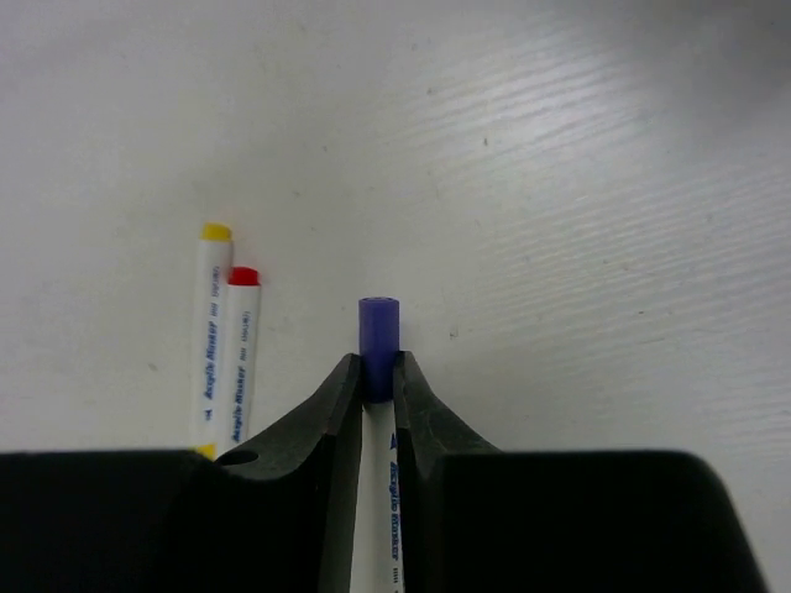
[request] If the purple cap near 380,346 stays put, which way does the red cap near 242,277 go to reach it, right or left?
[reply] right
[request] Given a 0.03 m finger opening, is the purple cap near 380,346 too wide?
[reply] no
